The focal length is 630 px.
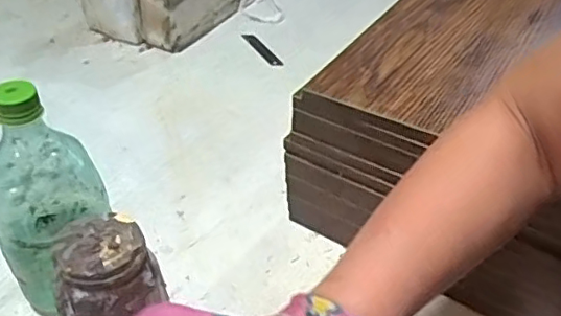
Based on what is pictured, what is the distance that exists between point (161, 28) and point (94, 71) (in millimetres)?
107

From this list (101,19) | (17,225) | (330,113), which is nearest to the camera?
(17,225)

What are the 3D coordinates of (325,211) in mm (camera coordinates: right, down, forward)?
(42, 50, 578)

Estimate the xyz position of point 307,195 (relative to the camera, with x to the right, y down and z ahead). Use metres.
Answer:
(0.026, 0.035, 0.582)

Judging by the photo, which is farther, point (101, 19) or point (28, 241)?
point (101, 19)

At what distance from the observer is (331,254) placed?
1.929 feet

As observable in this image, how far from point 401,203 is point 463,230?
0.036 meters

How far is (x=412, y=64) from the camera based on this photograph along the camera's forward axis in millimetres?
556

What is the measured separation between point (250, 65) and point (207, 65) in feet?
0.195

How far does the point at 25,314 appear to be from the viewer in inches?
21.07

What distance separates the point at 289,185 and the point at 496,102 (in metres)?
0.266

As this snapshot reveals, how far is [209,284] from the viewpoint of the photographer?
559mm

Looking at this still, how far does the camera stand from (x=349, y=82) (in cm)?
53.1

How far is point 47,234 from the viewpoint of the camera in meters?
0.470

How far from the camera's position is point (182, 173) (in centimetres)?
68.8

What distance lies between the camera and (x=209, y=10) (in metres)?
0.912

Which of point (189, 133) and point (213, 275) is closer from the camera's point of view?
point (213, 275)

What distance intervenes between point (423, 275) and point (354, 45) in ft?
1.016

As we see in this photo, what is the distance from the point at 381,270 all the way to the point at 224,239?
0.325 meters

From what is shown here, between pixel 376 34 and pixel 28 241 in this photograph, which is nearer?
pixel 28 241

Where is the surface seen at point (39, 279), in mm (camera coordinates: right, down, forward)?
(-195, 99, 507)

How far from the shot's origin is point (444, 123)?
1.603 feet

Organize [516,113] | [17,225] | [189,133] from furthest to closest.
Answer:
[189,133] → [17,225] → [516,113]
